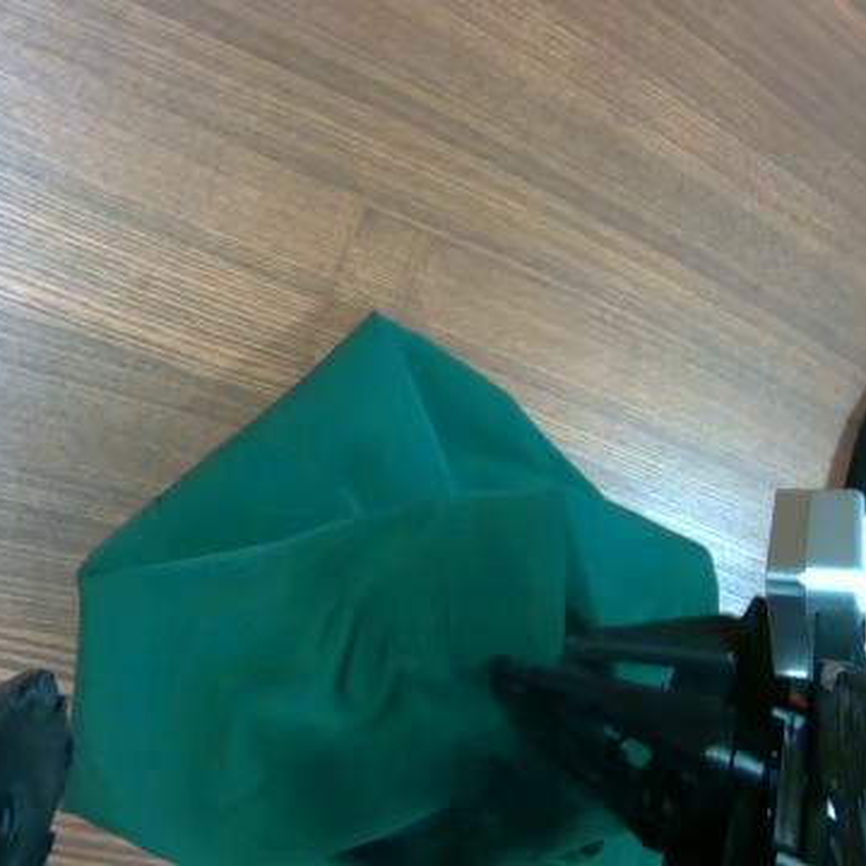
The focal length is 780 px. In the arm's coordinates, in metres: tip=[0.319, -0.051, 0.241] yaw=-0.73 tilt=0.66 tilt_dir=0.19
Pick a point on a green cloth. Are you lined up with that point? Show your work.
Green cloth: pixel (335, 520)
Going straight down, the gripper lands at: (195, 546)
Offset right in the picture ≈ 0.054 m
Offset up in the picture ≈ 0.010 m
Picture right, in the arm's axes = (cos(yaw), sin(yaw)) = (cos(-0.73), sin(-0.73)) = (0.745, -0.667)
Picture up, in the arm's axes = (-sin(yaw), cos(yaw)) = (0.667, 0.745)
Move = offset right · picture right + offset up · picture up = 0.054 · (0.745, -0.667) + 0.010 · (0.667, 0.745) = (0.047, -0.029) m
Goal = tip + move = (0.319, -0.051) + (0.047, -0.029) = (0.366, -0.080) m
Length of the move = √(0.047² + (-0.029)²) = 0.055 m
Lined up (within 0.02 m)? 0.055 ≥ 0.02, so no
